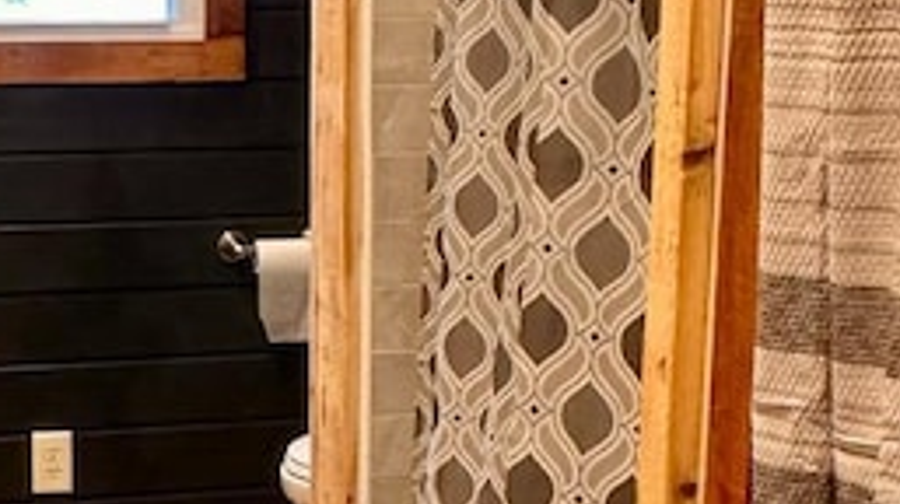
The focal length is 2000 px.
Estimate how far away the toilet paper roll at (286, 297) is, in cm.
370.9
